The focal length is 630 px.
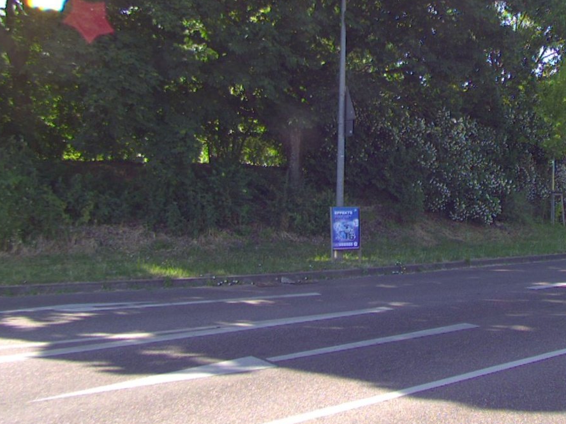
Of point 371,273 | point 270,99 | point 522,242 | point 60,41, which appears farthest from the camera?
point 522,242

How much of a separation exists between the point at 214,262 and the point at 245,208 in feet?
10.9

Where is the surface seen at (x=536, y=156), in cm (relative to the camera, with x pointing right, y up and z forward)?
(1024, 215, 2451)

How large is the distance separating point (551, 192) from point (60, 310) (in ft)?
60.2

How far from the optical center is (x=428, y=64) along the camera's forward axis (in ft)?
48.3

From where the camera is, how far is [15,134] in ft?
53.8

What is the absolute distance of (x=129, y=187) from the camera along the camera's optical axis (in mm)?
15867

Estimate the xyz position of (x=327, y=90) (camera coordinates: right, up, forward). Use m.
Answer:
(1.04, 2.67, 14.45)

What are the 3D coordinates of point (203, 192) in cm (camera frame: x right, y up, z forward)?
(-184, 46, 1524)

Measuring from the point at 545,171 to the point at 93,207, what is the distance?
1787 cm

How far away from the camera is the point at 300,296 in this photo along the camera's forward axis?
9.67m

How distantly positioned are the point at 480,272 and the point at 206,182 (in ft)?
22.5

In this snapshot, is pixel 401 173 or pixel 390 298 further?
pixel 401 173

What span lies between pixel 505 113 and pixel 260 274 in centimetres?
1638

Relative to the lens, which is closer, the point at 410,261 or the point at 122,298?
the point at 122,298

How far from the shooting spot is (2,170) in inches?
536

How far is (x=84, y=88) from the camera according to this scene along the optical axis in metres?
12.9

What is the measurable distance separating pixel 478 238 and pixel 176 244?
9.38m

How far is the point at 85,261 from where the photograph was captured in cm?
1247

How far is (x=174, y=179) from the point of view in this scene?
599 inches

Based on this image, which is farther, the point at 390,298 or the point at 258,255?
the point at 258,255

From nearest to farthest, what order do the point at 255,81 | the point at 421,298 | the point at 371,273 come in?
the point at 421,298
the point at 371,273
the point at 255,81

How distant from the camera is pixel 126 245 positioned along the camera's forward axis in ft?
44.6
